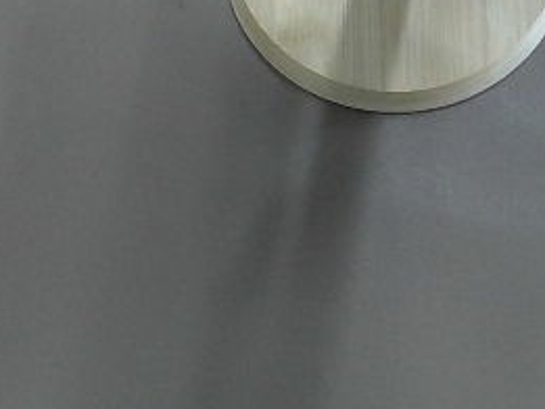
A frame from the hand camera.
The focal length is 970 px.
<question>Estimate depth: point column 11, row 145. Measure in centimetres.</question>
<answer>It's about 42.4 centimetres away.</answer>
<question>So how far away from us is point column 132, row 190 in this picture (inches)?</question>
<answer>Maybe 16.3 inches.</answer>
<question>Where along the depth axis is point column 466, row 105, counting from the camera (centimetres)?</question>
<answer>Somewhere near 40.9 centimetres.</answer>
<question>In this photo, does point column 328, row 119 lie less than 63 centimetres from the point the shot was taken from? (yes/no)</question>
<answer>Yes.</answer>
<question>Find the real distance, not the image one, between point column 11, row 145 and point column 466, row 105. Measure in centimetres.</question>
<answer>About 19.6 centimetres.</answer>
